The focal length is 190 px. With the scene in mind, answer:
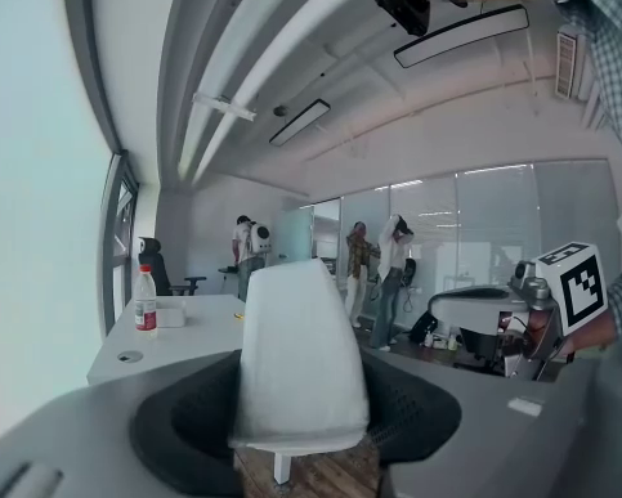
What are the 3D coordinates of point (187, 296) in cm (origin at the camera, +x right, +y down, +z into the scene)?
(-72.5, 27.7, 99.8)

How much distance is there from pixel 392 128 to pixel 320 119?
50.11 inches

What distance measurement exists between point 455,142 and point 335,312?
3441 mm

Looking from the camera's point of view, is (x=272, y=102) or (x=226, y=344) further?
(x=272, y=102)

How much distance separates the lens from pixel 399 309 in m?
2.873

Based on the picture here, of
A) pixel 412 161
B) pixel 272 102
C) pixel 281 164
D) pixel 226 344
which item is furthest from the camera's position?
pixel 281 164

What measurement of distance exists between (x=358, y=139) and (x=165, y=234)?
3975mm

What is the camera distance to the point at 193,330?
0.589 metres

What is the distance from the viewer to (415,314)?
8.771 ft

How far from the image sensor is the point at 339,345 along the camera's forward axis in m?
0.075

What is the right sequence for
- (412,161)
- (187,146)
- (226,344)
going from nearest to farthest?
(226,344)
(187,146)
(412,161)

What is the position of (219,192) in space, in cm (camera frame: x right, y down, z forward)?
(-168.4, -107.1, 333.6)

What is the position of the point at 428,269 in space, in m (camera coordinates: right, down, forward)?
(1.713, 0.286, 2.620)

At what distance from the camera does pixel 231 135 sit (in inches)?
127.51

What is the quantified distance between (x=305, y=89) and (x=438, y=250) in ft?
9.677

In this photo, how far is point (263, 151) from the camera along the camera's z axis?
12.726 ft

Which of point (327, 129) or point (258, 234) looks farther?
point (327, 129)

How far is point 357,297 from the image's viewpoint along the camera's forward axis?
9.102ft

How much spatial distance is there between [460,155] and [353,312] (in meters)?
2.755

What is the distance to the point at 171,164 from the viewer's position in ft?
6.036

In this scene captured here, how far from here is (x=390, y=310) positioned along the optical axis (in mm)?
2137

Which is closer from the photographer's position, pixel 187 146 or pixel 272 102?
pixel 187 146

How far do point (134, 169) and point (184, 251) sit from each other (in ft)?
6.061
